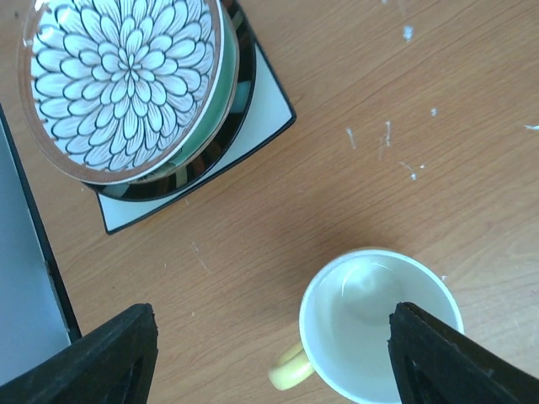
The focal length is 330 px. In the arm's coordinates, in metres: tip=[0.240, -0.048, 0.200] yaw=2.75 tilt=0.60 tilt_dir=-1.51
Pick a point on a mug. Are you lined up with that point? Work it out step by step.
Mug: pixel (349, 302)
Going straight down, the gripper lands at: (317, 283)
Offset right in the image ≈ 0.011 m
Offset up in the image ≈ -0.028 m
Image right, in the arm's axes = (cos(yaw), sin(yaw)) = (cos(2.75), sin(2.75)) = (-0.924, 0.382)
Image up, in the arm's axes = (-sin(yaw), cos(yaw)) = (-0.382, -0.924)
Move = offset right × image right + offset up × image up = 0.011 × (-0.924, 0.382) + (-0.028) × (-0.382, -0.924) = (0.001, 0.030) m
Target = tip + move = (0.240, -0.048) + (0.001, 0.030) = (0.241, -0.018) m
Distance to move = √(0.001² + 0.030²) = 0.030 m
Lined up (within 0.02 m)? 0.030 ≥ 0.02, so no
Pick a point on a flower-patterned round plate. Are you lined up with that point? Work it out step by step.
Flower-patterned round plate: pixel (119, 75)
Going straight down, the gripper lands at: (317, 283)
Offset right in the image ≈ -0.182 m
Offset up in the image ≈ 0.168 m
Image right, in the arm's axes = (cos(yaw), sin(yaw)) = (cos(2.75), sin(2.75)) = (-0.924, 0.382)
Image up, in the arm's axes = (-sin(yaw), cos(yaw)) = (-0.382, -0.924)
Move = offset right × image right + offset up × image up = -0.182 × (-0.924, 0.382) + 0.168 × (-0.382, -0.924) = (0.104, -0.225) m
Target = tip + move = (0.240, -0.048) + (0.104, -0.225) = (0.344, -0.273) m
Distance to move = √(0.104² + (-0.225)²) = 0.248 m
Lined up (within 0.02 m)? 0.248 ≥ 0.02, so no
